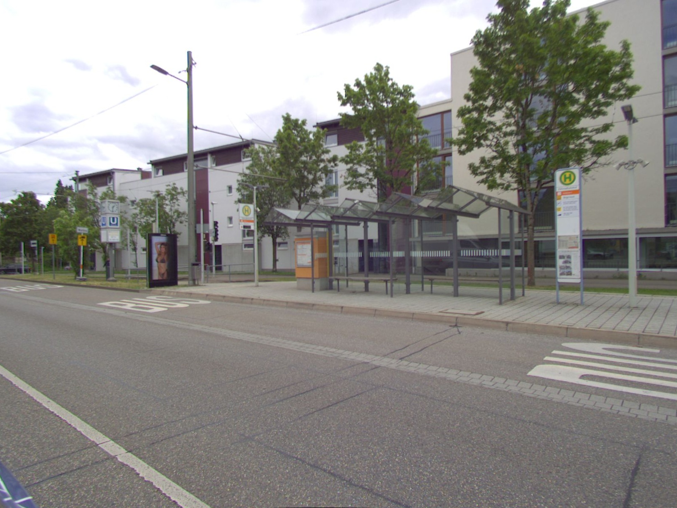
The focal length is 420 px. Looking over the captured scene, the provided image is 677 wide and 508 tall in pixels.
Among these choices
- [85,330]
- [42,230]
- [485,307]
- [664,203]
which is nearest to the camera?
[85,330]

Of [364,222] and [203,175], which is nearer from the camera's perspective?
[364,222]

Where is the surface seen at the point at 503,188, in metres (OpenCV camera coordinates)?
(7.85, -3.06, 20.43)

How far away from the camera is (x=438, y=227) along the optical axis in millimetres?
30378

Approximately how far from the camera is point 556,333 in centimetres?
748

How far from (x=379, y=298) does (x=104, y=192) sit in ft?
148

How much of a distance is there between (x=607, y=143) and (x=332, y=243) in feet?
35.0

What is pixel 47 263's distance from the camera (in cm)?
6799

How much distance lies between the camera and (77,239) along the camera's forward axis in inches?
1033

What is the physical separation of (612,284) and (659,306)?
9707mm

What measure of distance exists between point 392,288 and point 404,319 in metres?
5.37

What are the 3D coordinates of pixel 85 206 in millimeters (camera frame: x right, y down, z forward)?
(-26838, -4872, 43840)

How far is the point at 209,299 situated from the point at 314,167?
11313 mm

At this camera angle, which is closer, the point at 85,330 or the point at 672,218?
the point at 85,330

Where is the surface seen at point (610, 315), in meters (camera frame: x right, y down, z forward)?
(5.21, 1.15, 8.29)

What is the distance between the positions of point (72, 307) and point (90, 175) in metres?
40.3

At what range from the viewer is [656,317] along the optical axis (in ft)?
26.3

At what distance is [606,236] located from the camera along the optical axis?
813 inches

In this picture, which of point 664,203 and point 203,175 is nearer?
point 664,203

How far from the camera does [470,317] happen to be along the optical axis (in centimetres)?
847

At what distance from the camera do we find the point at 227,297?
13598mm

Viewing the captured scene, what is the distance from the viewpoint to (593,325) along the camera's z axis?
24.5ft

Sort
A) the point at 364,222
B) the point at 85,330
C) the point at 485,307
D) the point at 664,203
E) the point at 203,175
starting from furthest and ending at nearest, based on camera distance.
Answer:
the point at 203,175
the point at 664,203
the point at 364,222
the point at 485,307
the point at 85,330
